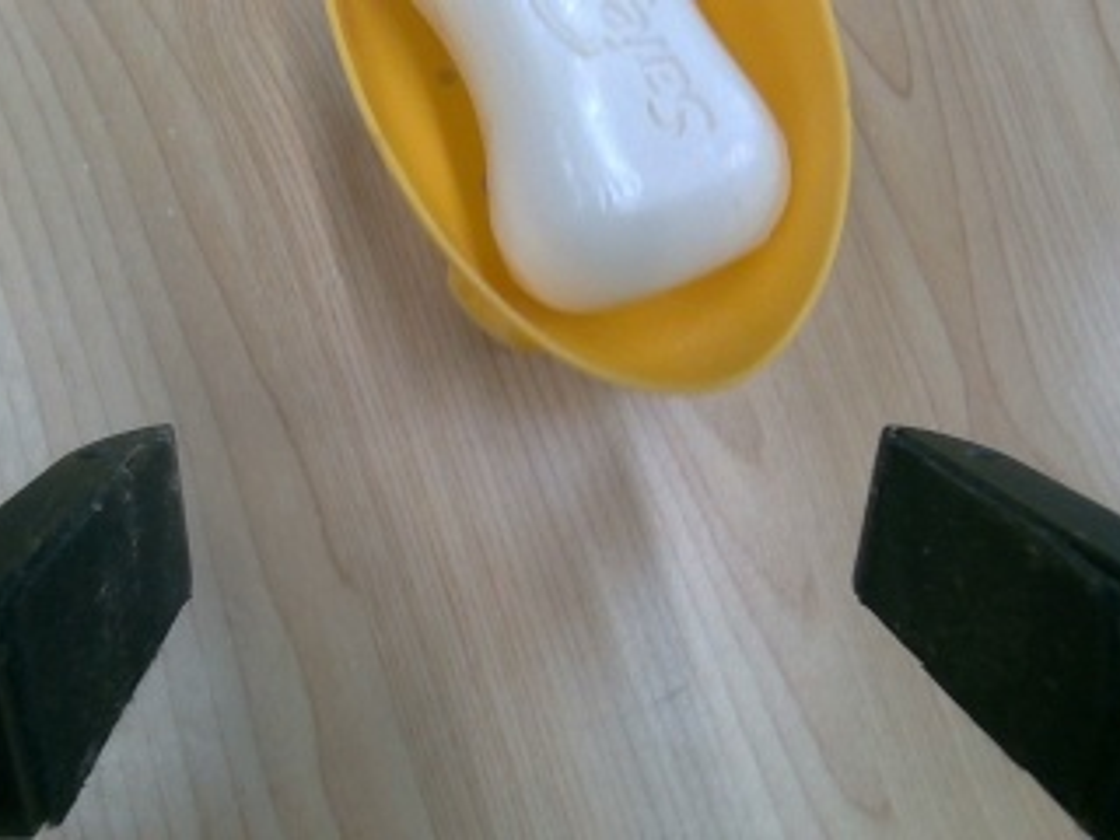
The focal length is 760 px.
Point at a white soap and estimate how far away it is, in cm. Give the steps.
Location: (638, 176)
Edges: (486, 164), (745, 76)
Apparent size = sqrt((745 - 486)^2 + (164 - 76)^2) = 274 px
Actual size: about 4.2 cm
Distance = focal length * actual size / apparent size = 760 * 4.2 / 274 = 11.6 cm
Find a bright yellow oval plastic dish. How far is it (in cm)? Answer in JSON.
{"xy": [694, 337], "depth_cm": 12.5}
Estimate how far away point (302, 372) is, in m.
0.170
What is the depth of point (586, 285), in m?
0.121
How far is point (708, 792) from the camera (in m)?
0.164
